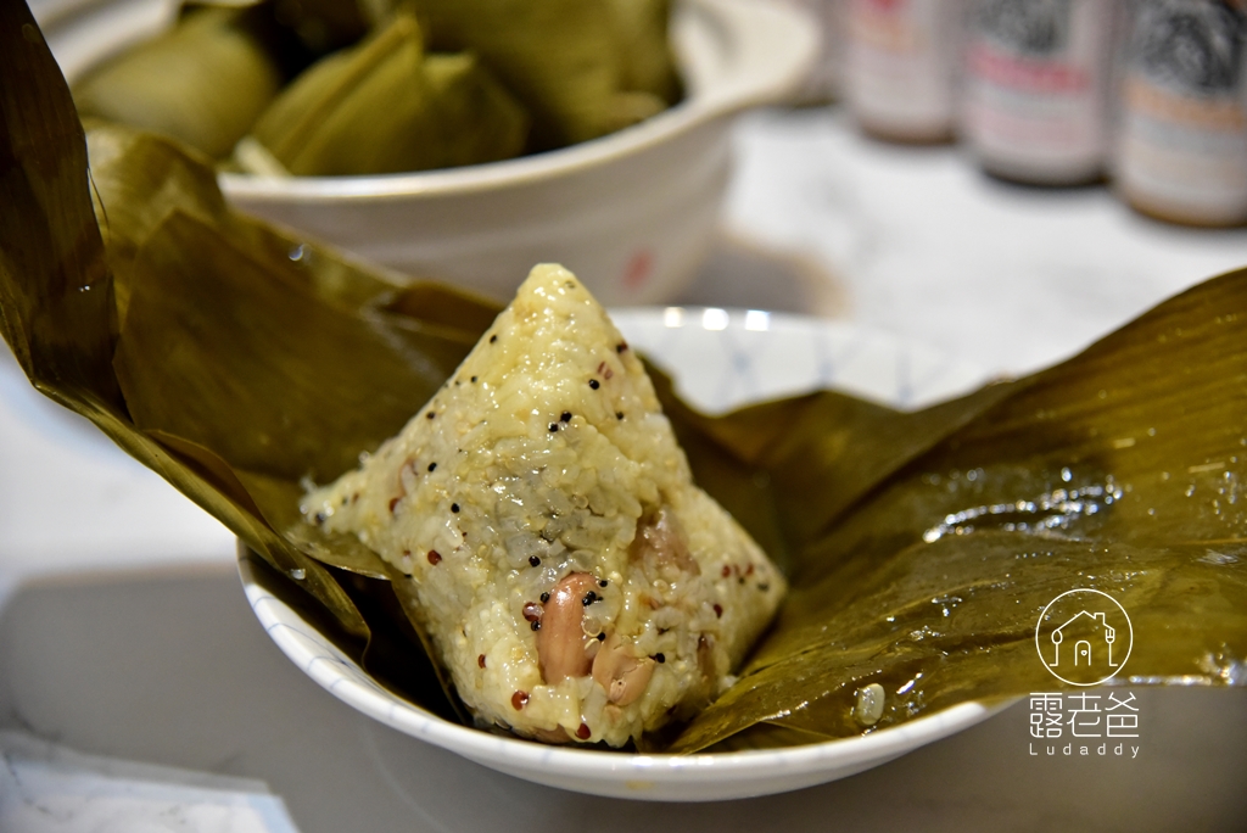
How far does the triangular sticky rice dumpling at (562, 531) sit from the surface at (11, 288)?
Roughly 10.8 centimetres in a straight line.
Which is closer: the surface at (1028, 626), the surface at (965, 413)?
The surface at (1028, 626) is nearer.
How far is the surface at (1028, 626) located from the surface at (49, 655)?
approx 20.7 centimetres
